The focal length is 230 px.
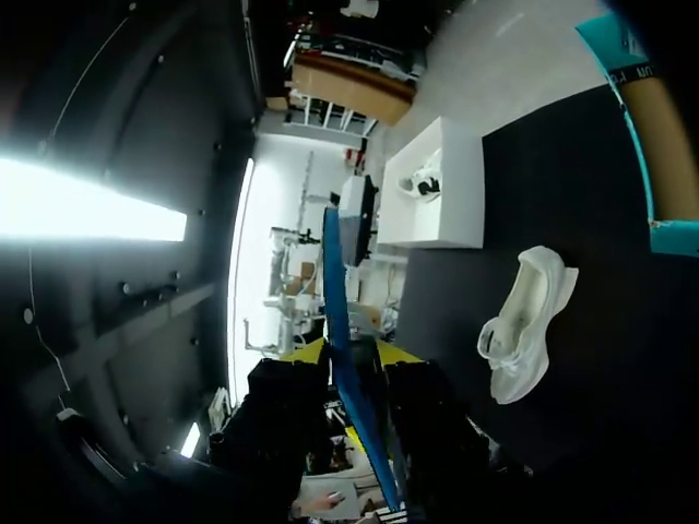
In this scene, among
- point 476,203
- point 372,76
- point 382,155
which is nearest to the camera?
point 476,203

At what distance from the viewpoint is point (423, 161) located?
63.8cm

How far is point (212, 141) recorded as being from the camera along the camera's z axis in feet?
11.944

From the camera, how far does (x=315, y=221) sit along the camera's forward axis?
432.7 centimetres

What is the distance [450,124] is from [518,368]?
53.3 cm

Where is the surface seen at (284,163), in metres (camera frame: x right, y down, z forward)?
(-1.447, -2.040, 4.589)

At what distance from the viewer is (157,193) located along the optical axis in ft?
7.729

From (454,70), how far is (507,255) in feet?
8.188

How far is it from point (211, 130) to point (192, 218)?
5.862 ft

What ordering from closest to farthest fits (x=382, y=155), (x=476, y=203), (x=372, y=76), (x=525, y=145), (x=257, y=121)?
1. (x=525, y=145)
2. (x=476, y=203)
3. (x=372, y=76)
4. (x=382, y=155)
5. (x=257, y=121)

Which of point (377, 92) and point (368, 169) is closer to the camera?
point (377, 92)

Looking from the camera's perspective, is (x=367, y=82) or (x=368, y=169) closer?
(x=367, y=82)

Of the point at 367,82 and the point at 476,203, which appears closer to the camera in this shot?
the point at 476,203

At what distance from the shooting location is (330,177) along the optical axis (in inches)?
188.32

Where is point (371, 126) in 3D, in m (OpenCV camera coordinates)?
(0.428, -2.725, 4.252)

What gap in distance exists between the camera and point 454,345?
532 mm

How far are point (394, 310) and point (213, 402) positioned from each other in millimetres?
4469

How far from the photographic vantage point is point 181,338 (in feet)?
11.577

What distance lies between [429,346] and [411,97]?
11.150 ft

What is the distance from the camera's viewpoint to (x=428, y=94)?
89.25 inches

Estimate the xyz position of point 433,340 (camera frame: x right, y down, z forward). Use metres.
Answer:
(0.244, 0.248, 0.629)

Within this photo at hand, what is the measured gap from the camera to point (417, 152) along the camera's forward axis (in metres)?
0.621

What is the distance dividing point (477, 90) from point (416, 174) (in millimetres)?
1692
